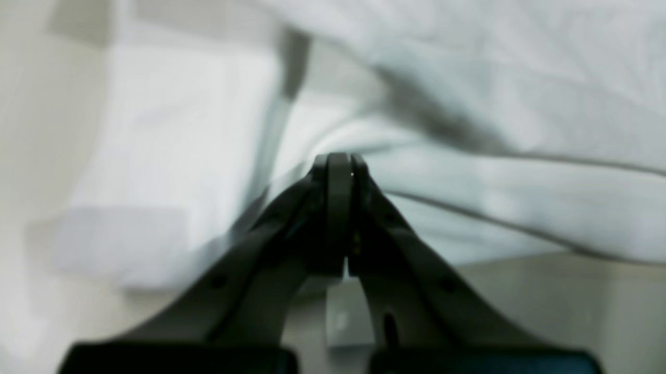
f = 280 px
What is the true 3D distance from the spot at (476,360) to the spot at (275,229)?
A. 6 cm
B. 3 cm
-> A
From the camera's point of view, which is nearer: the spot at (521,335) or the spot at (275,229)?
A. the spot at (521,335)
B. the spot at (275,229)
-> A
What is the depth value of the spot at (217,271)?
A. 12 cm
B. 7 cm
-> B
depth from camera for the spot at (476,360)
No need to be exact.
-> 4 cm
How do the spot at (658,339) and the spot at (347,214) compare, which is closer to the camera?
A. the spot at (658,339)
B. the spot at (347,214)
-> B
